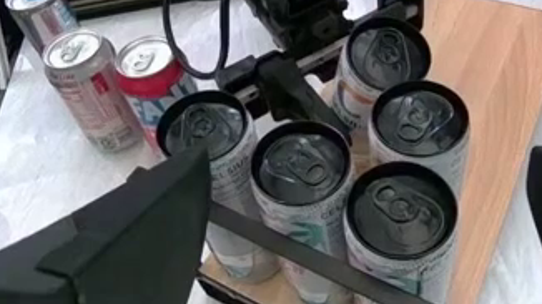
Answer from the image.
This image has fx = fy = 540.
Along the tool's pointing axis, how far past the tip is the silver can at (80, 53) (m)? 0.365
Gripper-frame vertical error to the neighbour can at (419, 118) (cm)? 6.8 down
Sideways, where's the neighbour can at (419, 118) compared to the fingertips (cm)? 4.3 to the right
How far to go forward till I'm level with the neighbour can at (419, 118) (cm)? 18.2
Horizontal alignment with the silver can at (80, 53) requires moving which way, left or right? left
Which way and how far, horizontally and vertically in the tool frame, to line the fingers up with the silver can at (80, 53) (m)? 0.230 to the left, 0.087 down
